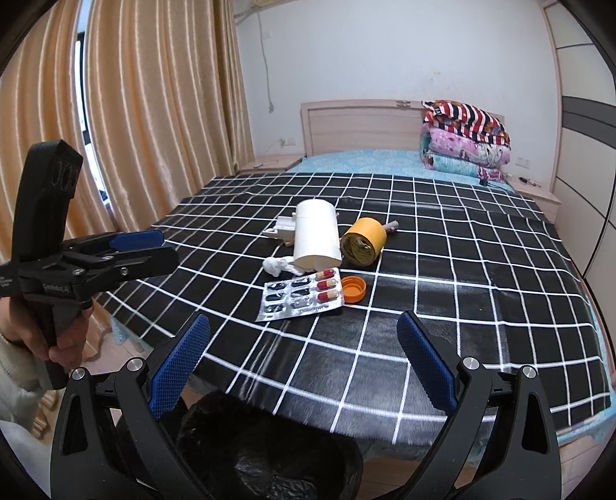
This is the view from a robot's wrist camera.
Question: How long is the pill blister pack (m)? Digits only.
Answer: 0.092

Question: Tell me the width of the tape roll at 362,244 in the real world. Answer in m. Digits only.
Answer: 0.058

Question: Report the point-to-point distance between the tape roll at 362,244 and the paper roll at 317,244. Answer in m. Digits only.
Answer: 0.055

